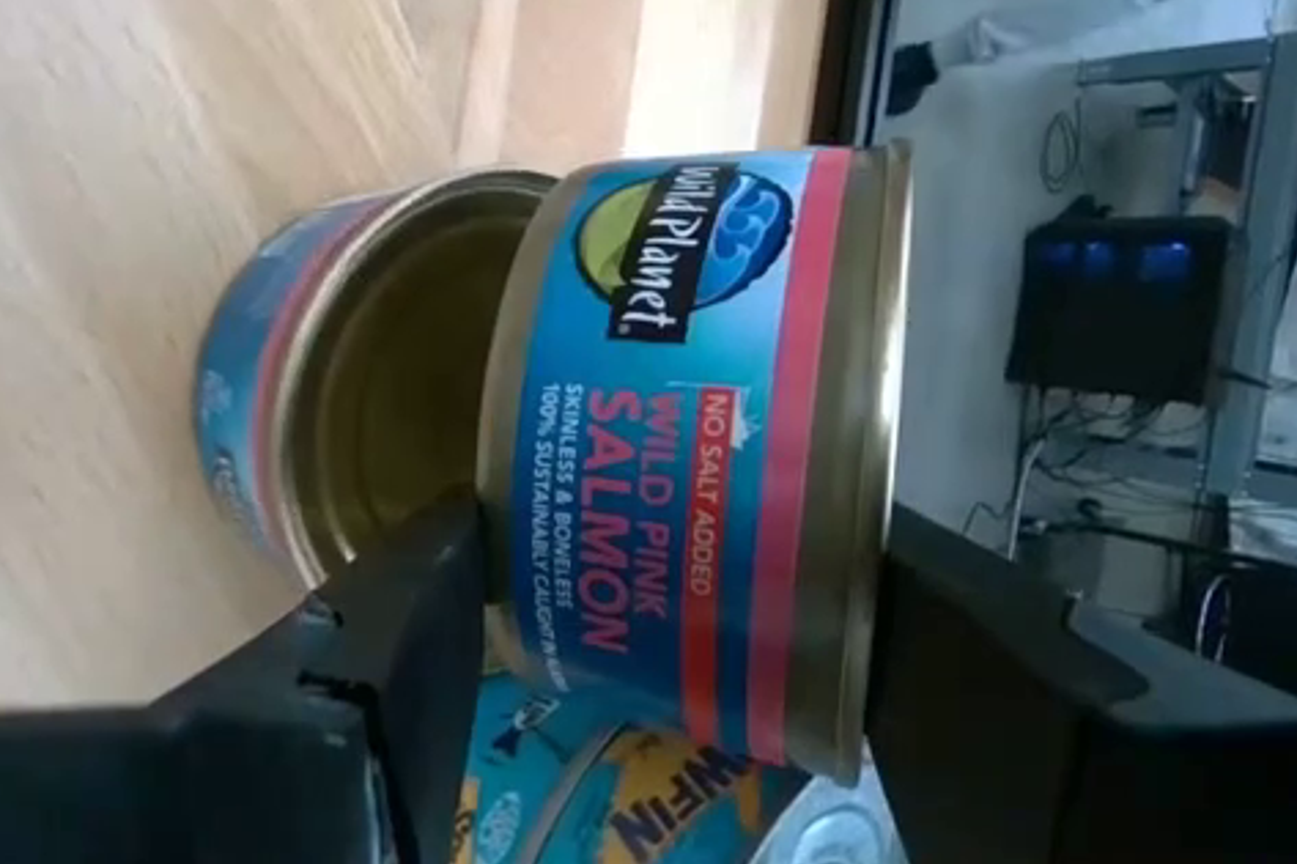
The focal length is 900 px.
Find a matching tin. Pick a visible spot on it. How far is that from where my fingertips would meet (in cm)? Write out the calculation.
Where the fingertips would meet: at (649, 530), depth ≈ 10.9 cm
Matching tin: at (333, 410), depth ≈ 13.1 cm
Forward = object depth − fingertip depth = 13.1 − 10.9 = 2.2 cm
Right of the fingertips ≈ -4.4 cm
Down from the fingertips ≈ -1.4 cm
Total distance = √(forward² + right² + down²) = √(2.2² + (-4.4)² + (-1.4)²) = 5.1 cm
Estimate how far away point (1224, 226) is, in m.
2.250
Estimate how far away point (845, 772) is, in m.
0.094
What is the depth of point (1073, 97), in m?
2.626
